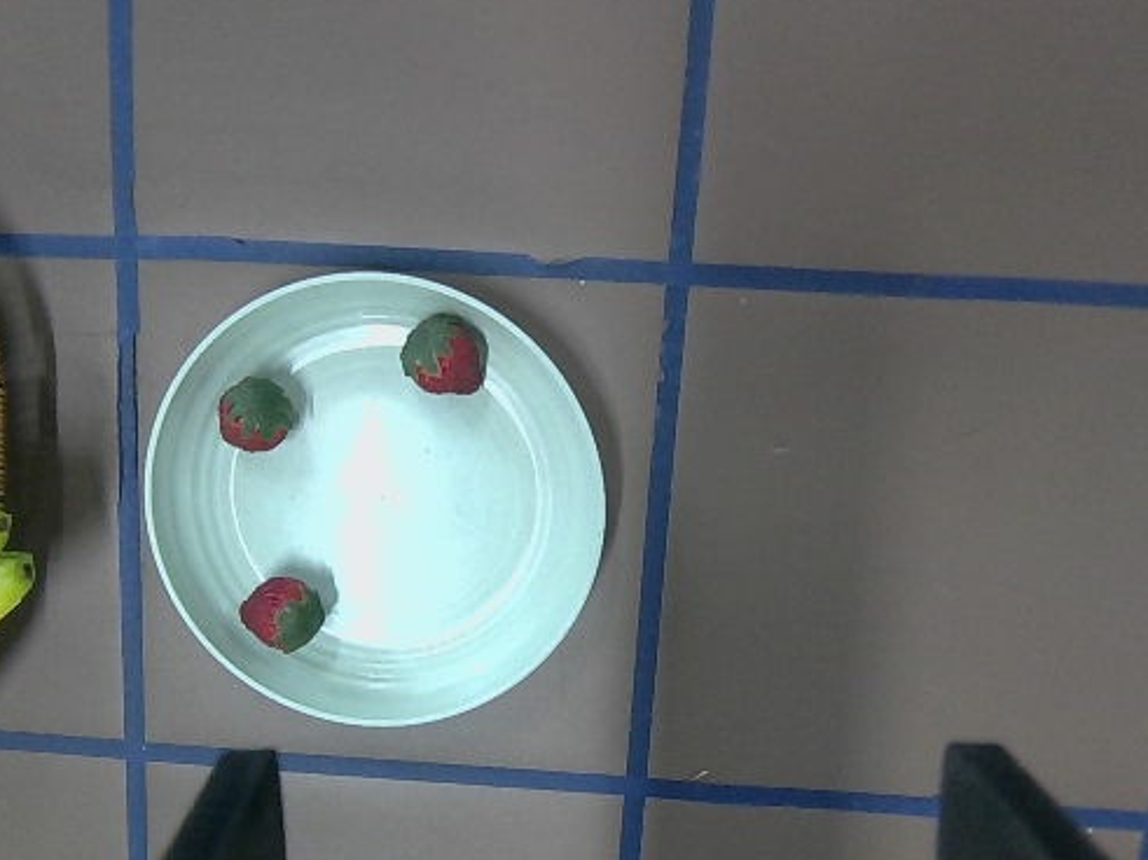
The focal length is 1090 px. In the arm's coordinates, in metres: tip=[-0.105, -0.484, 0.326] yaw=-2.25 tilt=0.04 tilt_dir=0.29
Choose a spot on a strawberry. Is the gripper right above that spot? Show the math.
Strawberry: at (443, 356)
Where the gripper would land: (601, 462)
Error right in the picture ≈ -0.064 m
Error up in the picture ≈ 0.046 m
Picture right, in the arm's axes = (cos(yaw), sin(yaw)) = (cos(-2.25), sin(-2.25)) = (-0.628, -0.778)
Picture up, in the arm's axes = (-sin(yaw), cos(yaw)) = (0.778, -0.628)
Move = error right × picture right + error up × picture up = -0.064 × (-0.628, -0.778) + 0.046 × (0.778, -0.628) = (0.076, 0.021) m
New position = tip + move = (-0.105, -0.484) + (0.076, 0.021) = (-0.029, -0.463) m
Length of the move = √(0.076² + 0.021²) = 0.079 m
Lined up (within 0.02 m)? 0.079 ≥ 0.02, so no
